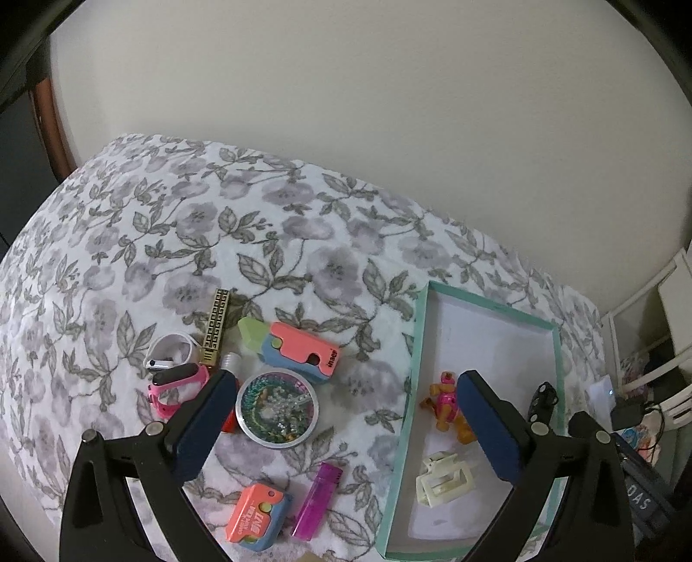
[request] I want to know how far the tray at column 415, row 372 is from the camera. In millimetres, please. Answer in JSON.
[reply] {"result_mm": 242}
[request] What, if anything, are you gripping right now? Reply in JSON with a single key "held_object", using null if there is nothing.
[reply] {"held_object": null}
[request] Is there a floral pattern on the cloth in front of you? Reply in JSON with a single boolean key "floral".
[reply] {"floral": true}
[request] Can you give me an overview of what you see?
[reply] I see a surface covered with a grey-and-white flowered cloth, against a plain pale wall. Several small items lie on it, including a round container of colourful bits, a purple tube, orange-and-blue objects, a pink-and-black item and a gold bar-shaped object. To the right is a shallow tray with a teal rim, holding a small orange-brown bear figure, a cream clip and a small black object.
